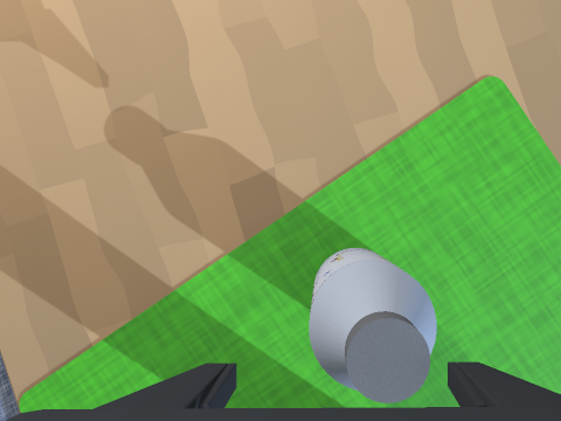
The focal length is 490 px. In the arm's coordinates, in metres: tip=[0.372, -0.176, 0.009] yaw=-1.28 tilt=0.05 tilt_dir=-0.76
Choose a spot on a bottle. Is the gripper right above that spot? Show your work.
Bottle: at (376, 338)
Spot straight below the gripper: (336, 325)
Gap right in the picture ≈ 0.014 m
Gap up in the picture ≈ 0.001 m
Picture right, in the arm's axes = (cos(yaw), sin(yaw)) = (cos(-1.28), sin(-1.28)) = (0.287, -0.958)
Picture up, in the arm's axes = (-sin(yaw), cos(yaw)) = (0.958, 0.287)
Move = gap right · picture right + gap up · picture up = 0.014 · (0.287, -0.958) + 0.001 · (0.958, 0.287) = (0.005, -0.013) m
Goal = tip + move = (0.372, -0.176) + (0.005, -0.013) = (0.377, -0.189) m
Length of the move = √(0.005² + (-0.013)²) = 0.014 m
Lined up (within 0.02 m)? 0.014 < 0.02, so yes
